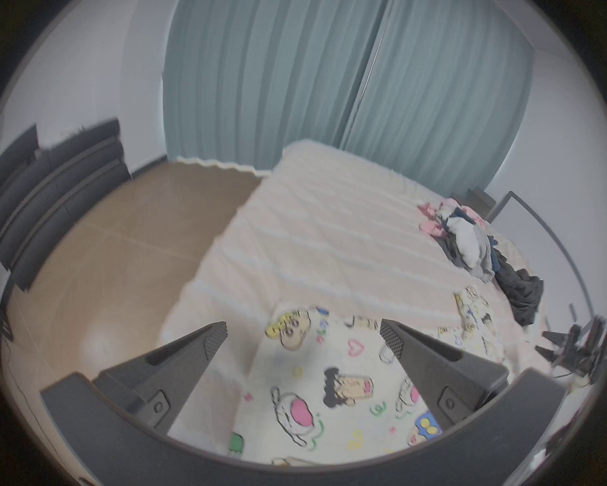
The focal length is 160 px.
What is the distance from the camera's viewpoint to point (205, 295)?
0.181 m

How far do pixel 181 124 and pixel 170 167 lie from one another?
16.20 inches

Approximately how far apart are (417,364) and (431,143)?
67.20 inches

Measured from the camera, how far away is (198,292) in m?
0.182

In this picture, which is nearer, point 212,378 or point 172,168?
point 212,378

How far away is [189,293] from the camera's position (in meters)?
0.184

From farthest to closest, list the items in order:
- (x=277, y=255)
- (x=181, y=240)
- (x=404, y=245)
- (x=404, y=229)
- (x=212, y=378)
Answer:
1. (x=181, y=240)
2. (x=404, y=229)
3. (x=404, y=245)
4. (x=277, y=255)
5. (x=212, y=378)

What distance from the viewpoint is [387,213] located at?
1.527 feet

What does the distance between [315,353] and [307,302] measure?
0.214 feet

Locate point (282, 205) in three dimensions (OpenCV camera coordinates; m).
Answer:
(-0.045, -0.084, 0.359)

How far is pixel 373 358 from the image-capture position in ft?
0.554

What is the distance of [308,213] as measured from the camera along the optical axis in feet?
1.169

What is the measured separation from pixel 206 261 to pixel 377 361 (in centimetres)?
27.5

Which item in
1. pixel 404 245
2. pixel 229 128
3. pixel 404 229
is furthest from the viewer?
pixel 229 128

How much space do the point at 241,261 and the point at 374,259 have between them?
236mm

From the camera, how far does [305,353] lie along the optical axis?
0.160m

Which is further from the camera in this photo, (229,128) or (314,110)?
(229,128)

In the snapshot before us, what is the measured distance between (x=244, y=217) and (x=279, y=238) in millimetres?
89

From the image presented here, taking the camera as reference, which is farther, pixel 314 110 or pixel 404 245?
pixel 314 110

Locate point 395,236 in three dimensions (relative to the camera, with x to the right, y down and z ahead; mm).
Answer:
(232, -17, 381)

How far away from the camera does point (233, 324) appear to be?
0.538 ft

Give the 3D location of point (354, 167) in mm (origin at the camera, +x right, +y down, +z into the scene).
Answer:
(259, -381, 757)

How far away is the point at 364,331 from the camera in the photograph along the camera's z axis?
0.195 metres
